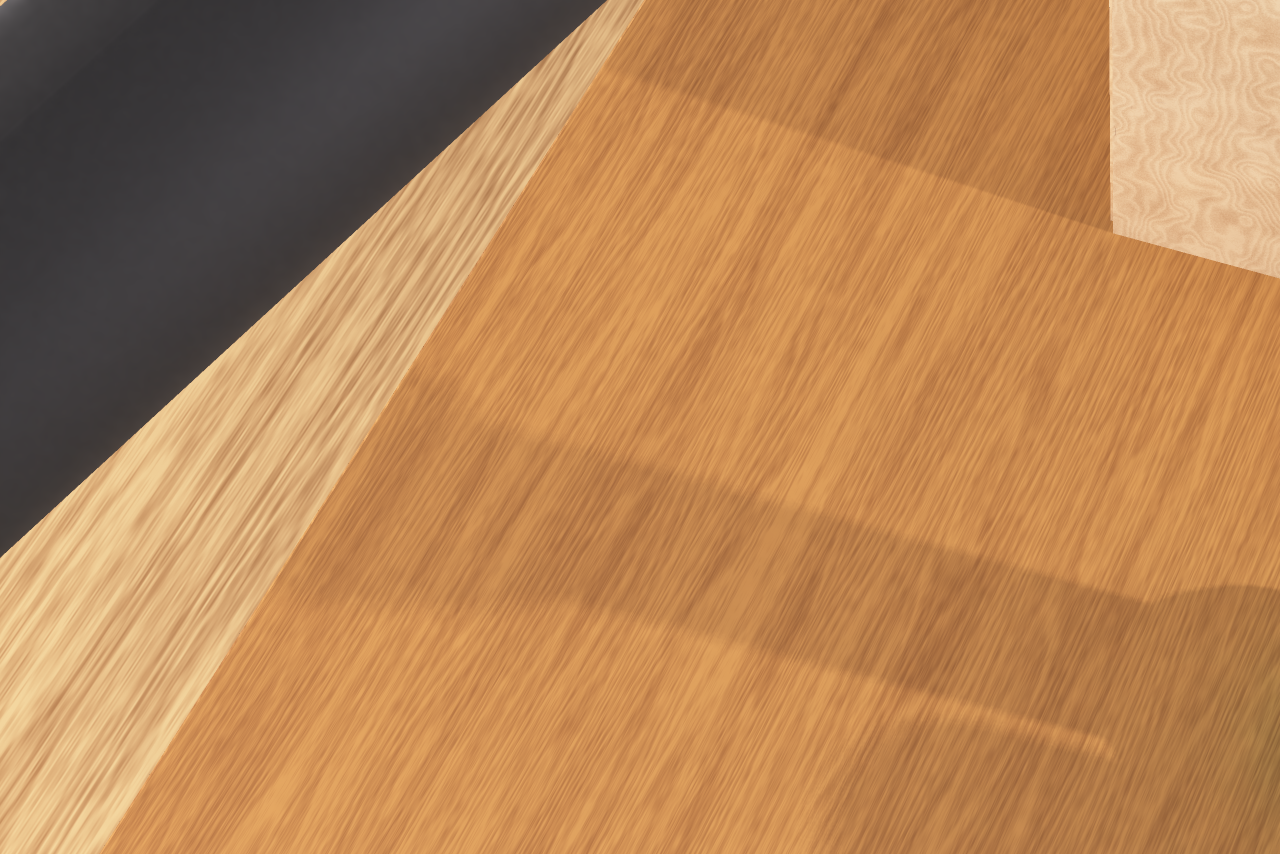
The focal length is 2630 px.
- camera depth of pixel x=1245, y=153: 103.0 centimeters.
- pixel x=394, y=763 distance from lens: 100.8 centimeters.
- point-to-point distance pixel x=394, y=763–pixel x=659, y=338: 22.0 centimeters.
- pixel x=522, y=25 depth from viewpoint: 36.0 centimeters.
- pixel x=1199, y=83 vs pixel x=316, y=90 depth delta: 66.3 centimeters.
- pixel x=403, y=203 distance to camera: 215.2 centimeters.
